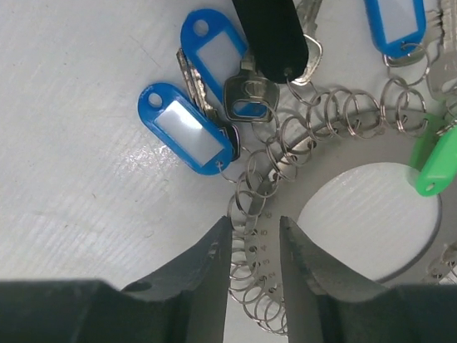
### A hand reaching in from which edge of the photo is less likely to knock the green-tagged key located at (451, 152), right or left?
left

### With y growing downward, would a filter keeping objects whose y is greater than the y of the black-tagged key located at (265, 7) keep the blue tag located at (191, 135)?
yes

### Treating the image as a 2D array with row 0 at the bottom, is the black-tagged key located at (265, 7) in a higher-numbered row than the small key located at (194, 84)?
yes

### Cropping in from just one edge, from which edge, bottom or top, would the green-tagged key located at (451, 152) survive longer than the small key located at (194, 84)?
top

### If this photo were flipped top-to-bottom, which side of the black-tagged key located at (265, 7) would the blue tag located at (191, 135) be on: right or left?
left

